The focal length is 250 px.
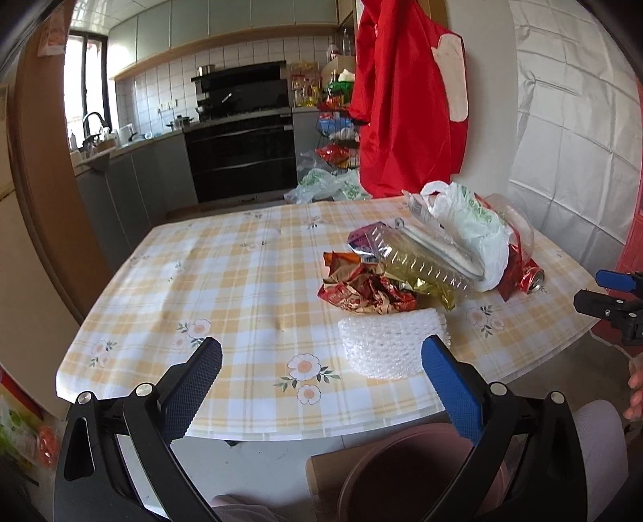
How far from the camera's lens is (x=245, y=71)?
5.501ft

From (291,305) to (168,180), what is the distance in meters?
2.033

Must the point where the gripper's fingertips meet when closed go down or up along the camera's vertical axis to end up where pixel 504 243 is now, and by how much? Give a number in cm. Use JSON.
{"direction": "up", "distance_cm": 6.9}

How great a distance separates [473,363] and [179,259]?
578 millimetres

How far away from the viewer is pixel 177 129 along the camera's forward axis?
5.020 feet

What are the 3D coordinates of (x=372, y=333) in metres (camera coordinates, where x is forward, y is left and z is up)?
(0.250, -0.056, -0.069)

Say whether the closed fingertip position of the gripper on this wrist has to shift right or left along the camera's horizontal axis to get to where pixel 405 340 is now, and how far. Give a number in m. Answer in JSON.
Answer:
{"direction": "right", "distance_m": 0.090}

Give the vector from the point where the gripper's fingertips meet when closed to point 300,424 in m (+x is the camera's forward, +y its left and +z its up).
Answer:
(0.089, 0.020, -0.129)

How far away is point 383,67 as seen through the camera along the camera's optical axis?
0.484 metres

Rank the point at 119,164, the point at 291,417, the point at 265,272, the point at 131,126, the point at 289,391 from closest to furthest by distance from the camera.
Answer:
1. the point at 291,417
2. the point at 289,391
3. the point at 265,272
4. the point at 119,164
5. the point at 131,126

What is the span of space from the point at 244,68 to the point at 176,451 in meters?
2.672

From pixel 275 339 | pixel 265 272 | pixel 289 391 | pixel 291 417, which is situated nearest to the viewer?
pixel 291 417

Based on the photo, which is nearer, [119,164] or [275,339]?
[275,339]

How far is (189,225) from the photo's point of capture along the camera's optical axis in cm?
63.0

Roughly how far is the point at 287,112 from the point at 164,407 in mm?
2024

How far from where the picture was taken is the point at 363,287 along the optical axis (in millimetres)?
324

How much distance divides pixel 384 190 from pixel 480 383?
755 mm

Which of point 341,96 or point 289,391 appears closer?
point 289,391

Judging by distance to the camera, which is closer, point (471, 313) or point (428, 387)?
point (428, 387)

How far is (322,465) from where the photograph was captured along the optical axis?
42.7 centimetres

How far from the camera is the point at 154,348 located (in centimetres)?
29.4

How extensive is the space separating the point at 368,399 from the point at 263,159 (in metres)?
1.973

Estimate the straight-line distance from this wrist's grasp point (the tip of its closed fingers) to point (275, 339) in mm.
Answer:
202

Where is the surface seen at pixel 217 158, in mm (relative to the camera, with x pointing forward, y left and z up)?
(1763, 839, 890)

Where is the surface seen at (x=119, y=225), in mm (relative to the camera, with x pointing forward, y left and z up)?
(1173, 1270, 267)

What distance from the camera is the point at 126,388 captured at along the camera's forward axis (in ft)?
0.762

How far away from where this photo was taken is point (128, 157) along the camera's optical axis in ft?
3.981
